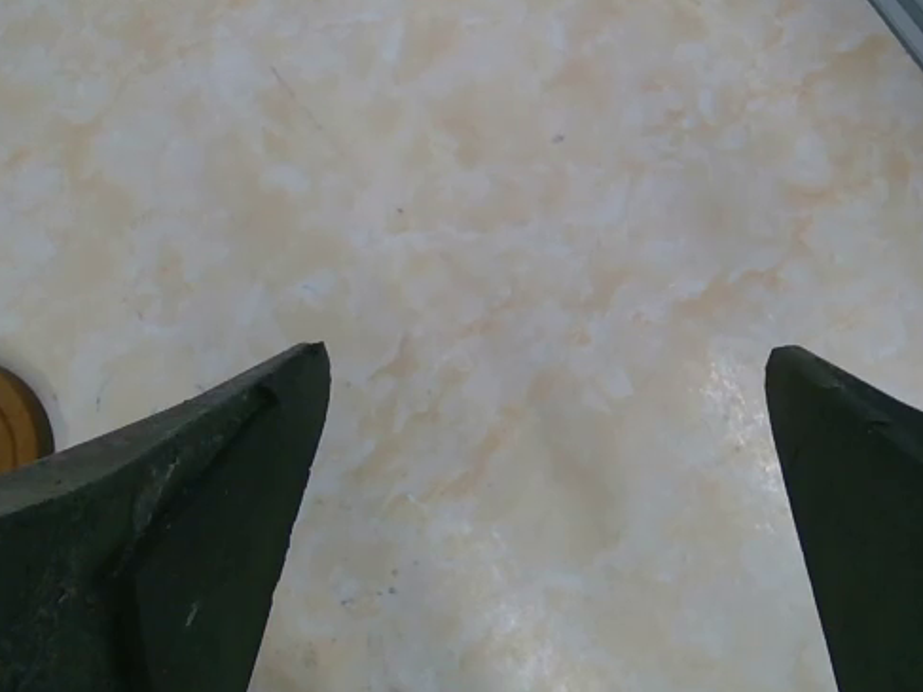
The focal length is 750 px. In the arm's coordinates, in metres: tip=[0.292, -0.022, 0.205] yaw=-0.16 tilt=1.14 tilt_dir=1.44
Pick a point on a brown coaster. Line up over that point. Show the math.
Brown coaster: at (2, 418)
Where the gripper would land: (584, 417)
Gap right in the image ~ -0.265 m
Gap up in the image ~ -0.001 m
Image right, in the arm's axes = (cos(yaw), sin(yaw)) = (cos(-0.16), sin(-0.16)) = (0.987, -0.159)
Image up, in the arm's axes = (-sin(yaw), cos(yaw)) = (0.159, 0.987)
Move = gap right * image right + gap up * image up = -0.265 * (0.987, -0.159) + (-0.001) * (0.159, 0.987) = (-0.262, 0.041) m
Target = tip + move = (0.292, -0.022) + (-0.262, 0.041) = (0.030, 0.019) m
Distance to move = sqrt((-0.262)**2 + 0.041**2) = 0.265 m
Lined up to begin with (within 0.02 m)? 0.265 >= 0.02, so no
